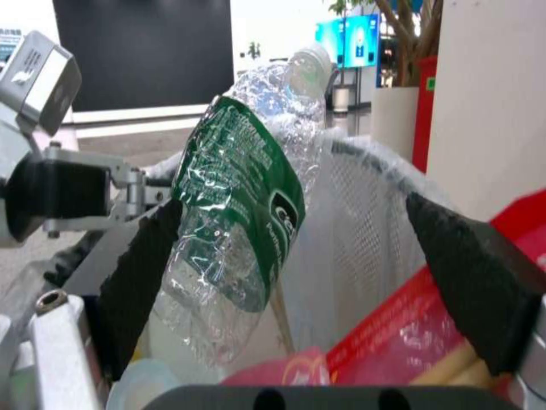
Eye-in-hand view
Operator: Depth estimate for the spot at pixel 496,83, please. No need to be exact.
Robot: 0.85 metres.
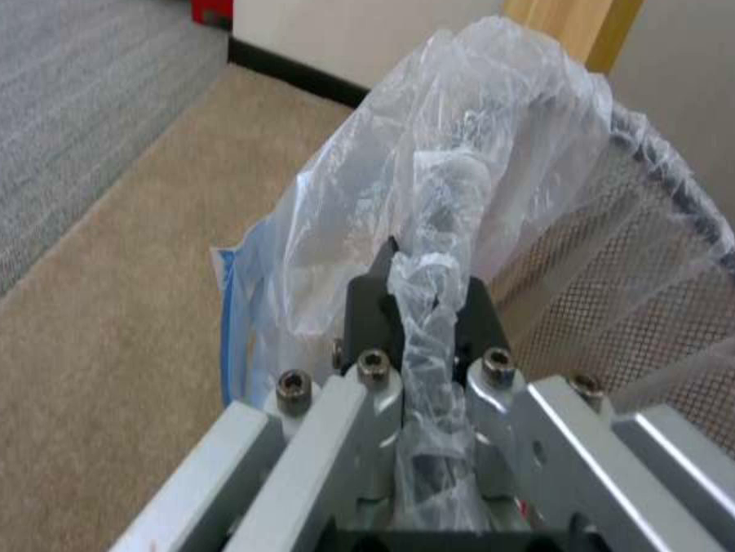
Operator: Depth estimate for the spot at pixel 294,214, please. No need to be exact.
Robot: 0.14 metres.
